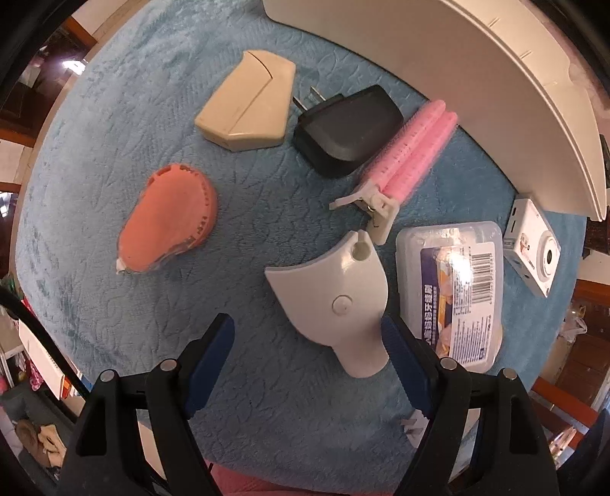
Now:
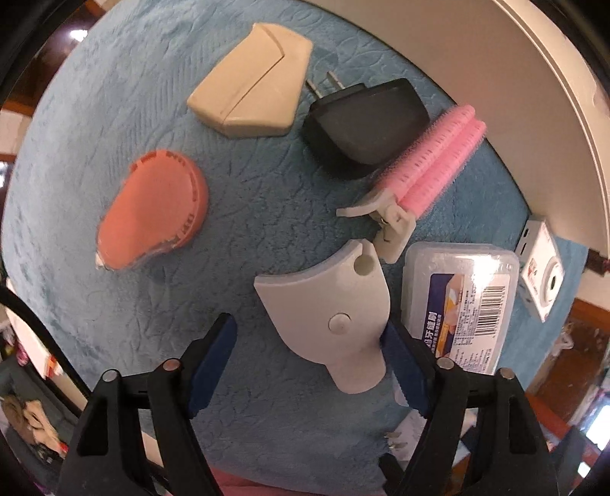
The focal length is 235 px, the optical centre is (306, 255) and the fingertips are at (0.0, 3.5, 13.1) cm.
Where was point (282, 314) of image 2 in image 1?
[290, 299]
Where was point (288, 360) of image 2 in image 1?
[298, 347]
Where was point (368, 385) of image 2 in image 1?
[375, 368]
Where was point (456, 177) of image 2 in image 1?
[433, 165]
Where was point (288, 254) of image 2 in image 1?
[291, 247]
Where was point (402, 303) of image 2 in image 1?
[398, 285]
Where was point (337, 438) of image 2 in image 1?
[352, 429]
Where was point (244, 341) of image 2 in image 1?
[255, 332]
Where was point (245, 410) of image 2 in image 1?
[261, 403]
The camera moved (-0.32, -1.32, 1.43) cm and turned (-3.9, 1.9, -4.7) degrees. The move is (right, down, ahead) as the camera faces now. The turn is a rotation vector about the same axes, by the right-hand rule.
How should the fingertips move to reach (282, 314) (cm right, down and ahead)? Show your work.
In image 1: (290, 299)
Lens distortion: small
With the camera's turn undone = (290, 299) rotated by (3.9, -1.9, 4.7) degrees = (279, 281)
Disparity in y = 281 - 314 = -33 px
Pixels from centre = 281 - 255 = 26 px
Depth = (focal length * move down - pixels from centre * move ahead) / disparity = (235 * (-1.32) - 26 * 1.43) / (-33) = (-310.2 - 37.18) / (-33) = -347.38 / (-33) = 10.5 cm
Right of the camera = (x - centre x) * depth / focal length = (282 - 306) * 10.5 / 235 = -1.1 cm
Down from the camera = (y - centre y) * depth / focal length = (314 - 255) * 10.5 / 235 = 2.6 cm
From the fingertips = (right, down, depth) - fingertips = (-1.1, 2.6, 10.5) - (0.0, 3.5, 13.1) = (-1.1, -0.9, -2.6) cm
Between the fingers? maybe
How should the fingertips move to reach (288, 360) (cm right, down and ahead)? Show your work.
In image 1: (298, 347)
Lens distortion: small
With the camera's turn undone = (298, 347) rotated by (3.9, -1.9, 4.7) degrees = (284, 328)
Disparity in y = 328 - 360 = -32 px
Pixels from centre = 328 - 255 = 73 px
Depth = (focal length * move down - pixels from centre * move ahead) / disparity = (235 * (-1.32) - 73 * 1.43) / (-32) = (-310.2 - 104.39) / (-32) = -414.59 / (-32) = 13.0 cm
Right of the camera ~ -1.0 cm
Down from the camera ~ 6.2 cm
From the fingertips = (right, down, depth) - fingertips = (-1.0, 6.2, 13.0) - (0.0, 3.5, 13.1) = (-1.0, 2.7, -0.1) cm
Between the fingers? no
